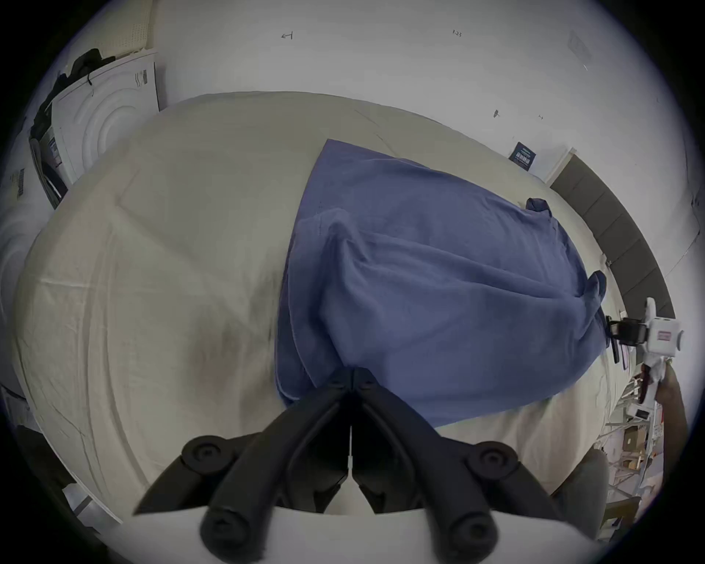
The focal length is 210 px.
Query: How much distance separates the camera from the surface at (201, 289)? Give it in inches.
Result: 5.3
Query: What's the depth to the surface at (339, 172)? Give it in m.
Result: 0.230
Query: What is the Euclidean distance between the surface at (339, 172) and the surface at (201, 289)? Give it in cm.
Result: 19.6
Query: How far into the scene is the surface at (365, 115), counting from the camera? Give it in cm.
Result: 44.0
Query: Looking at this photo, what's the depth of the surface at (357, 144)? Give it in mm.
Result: 298
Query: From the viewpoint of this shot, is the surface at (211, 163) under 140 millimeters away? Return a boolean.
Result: False
